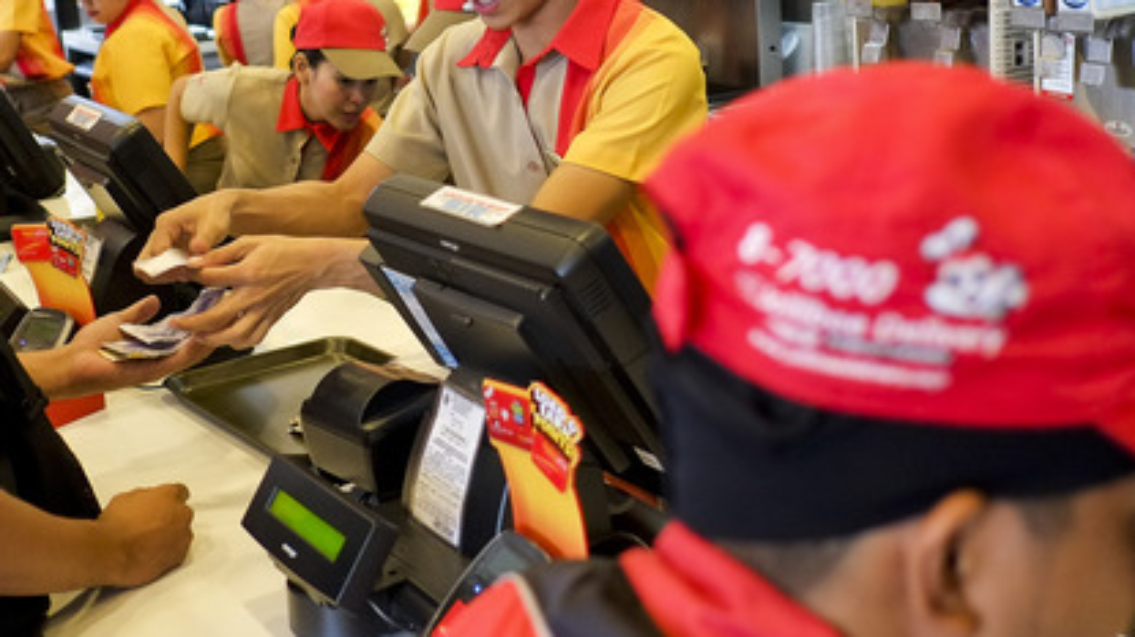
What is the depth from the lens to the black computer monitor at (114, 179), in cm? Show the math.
Opposite edges: (104, 106), (164, 315)
Actual size parallel to the image plane ≈ 34.9 cm
Size in pixels = √((164 - 104)² + (315 - 106)²) = 217 px
Focal length ≈ 1500 px
Depth = focal length · actual size / size in pixels = 1500 · 34.9 / 217 = 241.2 cm
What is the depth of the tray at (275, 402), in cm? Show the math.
Opposite edges: (180, 404), (393, 358)
Actual size parallel to the image plane ≈ 34.7 cm
Size in pixels = √((393 - 180)² + (404 - 358)²) = 218 px
Depth = focal length · actual size / size in pixels = 1500 · 34.7 / 218 = 238.8 cm
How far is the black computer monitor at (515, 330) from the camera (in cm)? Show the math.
Opposite edges: (382, 185), (660, 494)
Actual size parallel to the image plane ≈ 35.5 cm
Size in pixels = √((660 - 382)² + (494 - 185)²) = 416 px
Depth = focal length · actual size / size in pixels = 1500 · 35.5 / 416 = 128.0 cm
